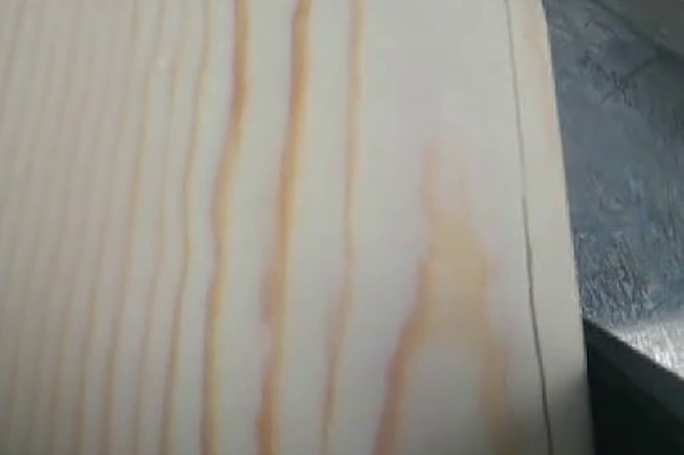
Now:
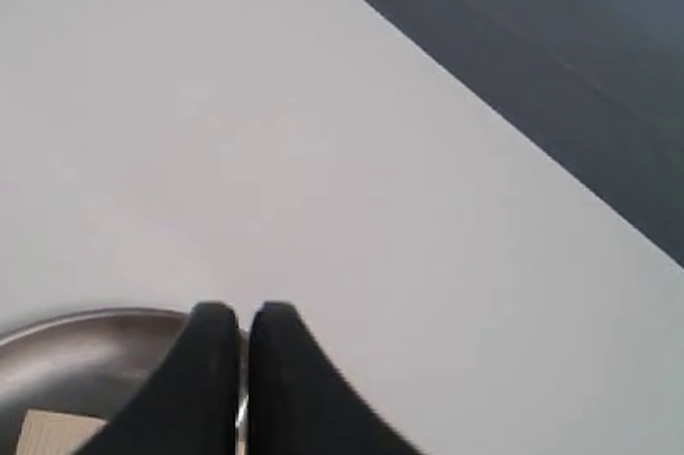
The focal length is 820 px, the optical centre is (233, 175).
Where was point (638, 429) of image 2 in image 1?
out of view
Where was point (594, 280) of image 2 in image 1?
out of view
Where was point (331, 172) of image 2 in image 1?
out of view
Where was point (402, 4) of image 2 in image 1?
out of view
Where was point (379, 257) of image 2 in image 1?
out of view
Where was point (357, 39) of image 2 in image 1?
out of view
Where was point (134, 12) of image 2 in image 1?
out of view
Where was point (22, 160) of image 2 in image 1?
out of view
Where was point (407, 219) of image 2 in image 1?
out of view
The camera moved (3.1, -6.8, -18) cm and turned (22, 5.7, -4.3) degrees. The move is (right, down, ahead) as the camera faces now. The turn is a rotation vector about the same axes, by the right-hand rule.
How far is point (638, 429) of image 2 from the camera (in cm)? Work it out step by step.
Same point in image 1: out of view, so can't triangulate
Depth ≈ 42.2 cm
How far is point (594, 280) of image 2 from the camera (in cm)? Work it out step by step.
Same point in image 1: out of view, so can't triangulate
Depth ≈ 46.9 cm
